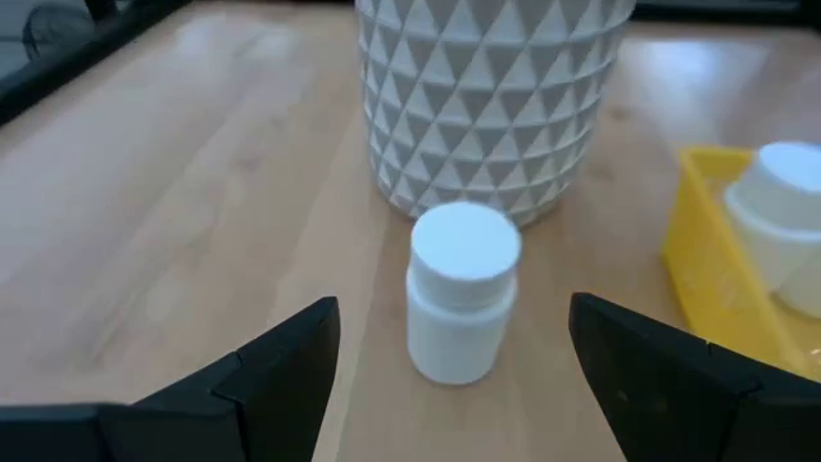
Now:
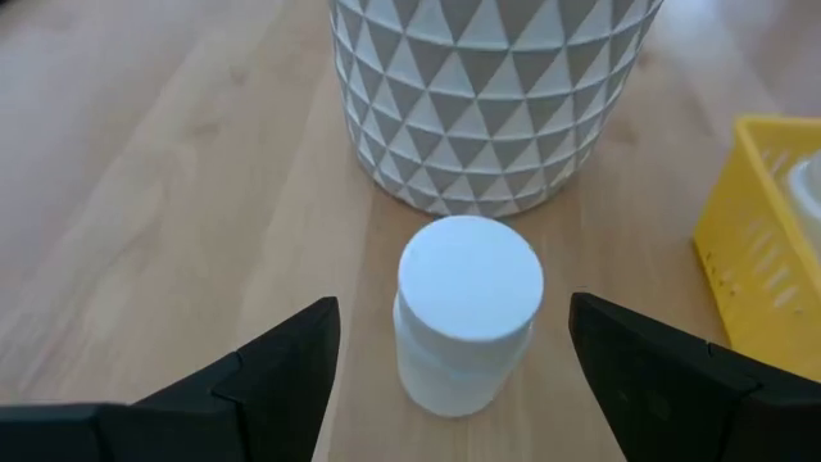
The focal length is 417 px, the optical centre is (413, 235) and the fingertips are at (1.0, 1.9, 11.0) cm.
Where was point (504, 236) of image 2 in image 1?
[493, 218]
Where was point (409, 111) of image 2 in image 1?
[421, 138]
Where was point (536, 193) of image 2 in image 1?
[526, 211]
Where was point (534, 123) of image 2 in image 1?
[519, 148]
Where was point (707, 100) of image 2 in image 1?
[671, 145]
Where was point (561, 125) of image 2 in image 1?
[541, 150]
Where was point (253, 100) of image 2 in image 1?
[290, 142]
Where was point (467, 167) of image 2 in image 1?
[467, 185]
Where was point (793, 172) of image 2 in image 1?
[728, 191]
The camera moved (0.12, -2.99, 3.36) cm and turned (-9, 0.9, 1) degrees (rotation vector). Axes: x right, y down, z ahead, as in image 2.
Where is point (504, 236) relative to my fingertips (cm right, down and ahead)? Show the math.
Same point in image 1: (493, 218)
Lens distortion: small
Without the rotation = (493, 218) rotated by (9, -0.9, -1) degrees = (487, 150)
Shift in y = 150 − 236 = -86 px
Pixels from centre = 150 − 235 = -85 px
Depth = (focal length × move down − pixels from centre × move ahead) ÷ shift = (417 × (-2.99) − (-85) × 3.36) ÷ (-86) = (-1246.83 − (-285.6)) ÷ (-86) = -961.23 ÷ (-86) = 11.2 cm
Right of the camera = (x − centre x) × depth ÷ focal length = (504 − 413) × 11.2 ÷ 417 = 2.4 cm
Down from the camera = (y − centre y) × depth ÷ focal length = (236 − 235) × 11.2 ÷ 417 = 0.0 cm
From the fingertips = (right, down, depth) − fingertips = (2.4, 0.0, 11.2) − (1.0, 1.9, 11.0) = (1.4, -1.9, 0.2) cm
Between the fingers? maybe
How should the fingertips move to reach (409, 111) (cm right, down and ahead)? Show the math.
Same point in image 1: (421, 138)
Lens distortion: small
Without the rotation = (421, 138) rotated by (9, -0.9, -1) degrees = (412, 66)
Shift in y = 66 − 111 = -45 px
Pixels from centre = 66 − 235 = -169 px
Depth = (focal length × move down − pixels from centre × move ahead) ÷ shift = (417 × (-2.99) − (-169) × 3.36) ÷ (-45) = (-1246.83 − (-567.84)) ÷ (-45) = -678.99 ÷ (-45) = 15.1 cm
Right of the camera = (x − centre x) × depth ÷ focal length = (409 − 413) × 15.1 ÷ 417 = -0.1 cm
Down from the camera = (y − centre y) × depth ÷ focal length = (111 − 235) × 15.1 ÷ 417 = -4.5 cm
From the fingertips = (right, down, depth) − fingertips = (-0.1, -4.5, 15.1) − (1.0, 1.9, 11.0) = (-1.1, -6.4, 4.1) cm
Between the fingers? no
